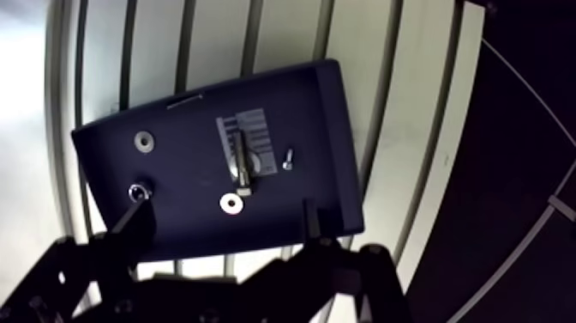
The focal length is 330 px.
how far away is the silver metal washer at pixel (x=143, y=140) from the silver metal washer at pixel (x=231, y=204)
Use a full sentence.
The silver metal washer at pixel (x=231, y=204) and the silver metal washer at pixel (x=143, y=140) sit about 8.8 cm from each other.
